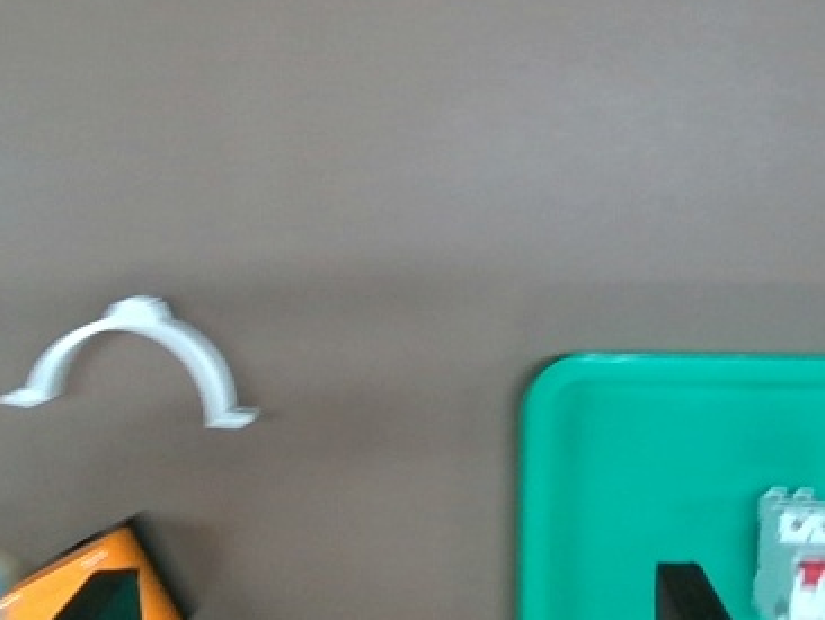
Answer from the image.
Would lining up on the white clip at column 143, row 316 mean heading right? Answer yes or no.
no

From the tips of the fingers, how far forward along the approach axis is the white clip at column 143, row 316, in cm?
approx. 38.0 centimeters

